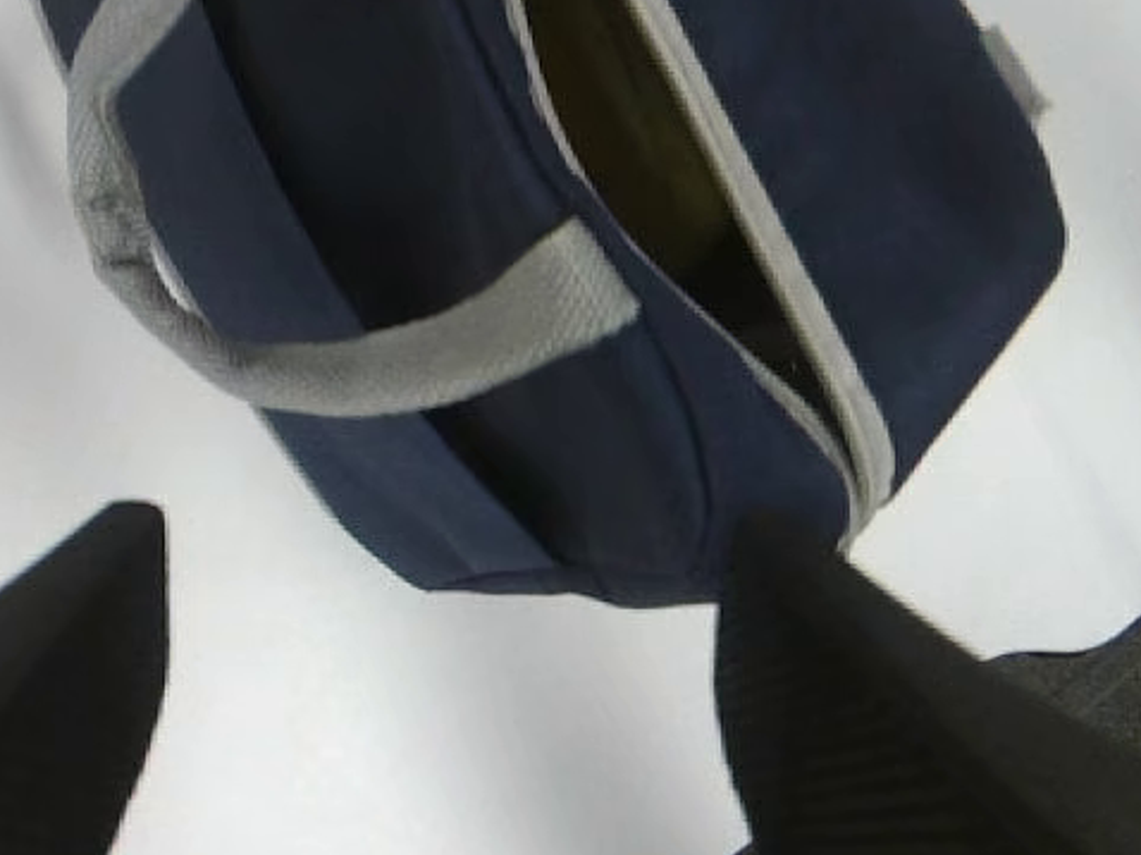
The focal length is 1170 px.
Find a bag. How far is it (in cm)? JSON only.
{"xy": [566, 154], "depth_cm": 18.3}
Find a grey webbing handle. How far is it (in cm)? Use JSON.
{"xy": [562, 297], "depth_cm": 18.6}
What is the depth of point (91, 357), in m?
0.38
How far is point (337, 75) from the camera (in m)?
0.22
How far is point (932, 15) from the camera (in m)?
0.23
